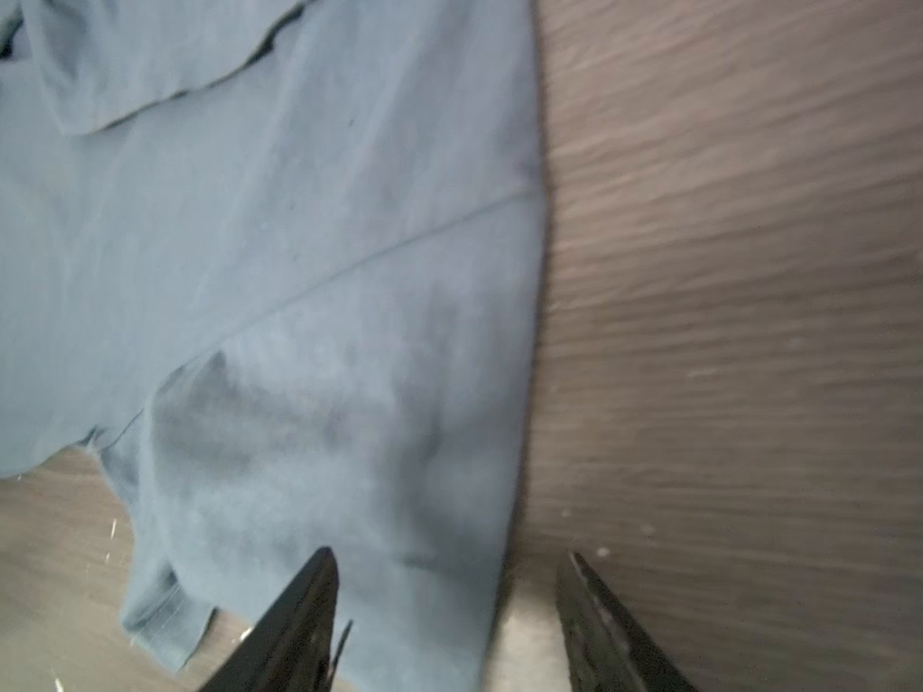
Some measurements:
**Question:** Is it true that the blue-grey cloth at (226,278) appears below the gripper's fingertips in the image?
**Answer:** No.

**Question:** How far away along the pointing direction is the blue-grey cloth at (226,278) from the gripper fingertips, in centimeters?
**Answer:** Approx. 8.6 centimeters.

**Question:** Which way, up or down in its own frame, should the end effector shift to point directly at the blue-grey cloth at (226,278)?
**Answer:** Up.

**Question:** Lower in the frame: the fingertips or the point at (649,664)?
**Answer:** The point at (649,664).

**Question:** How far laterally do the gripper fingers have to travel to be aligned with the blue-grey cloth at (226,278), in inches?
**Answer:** Left 3.3 inches.

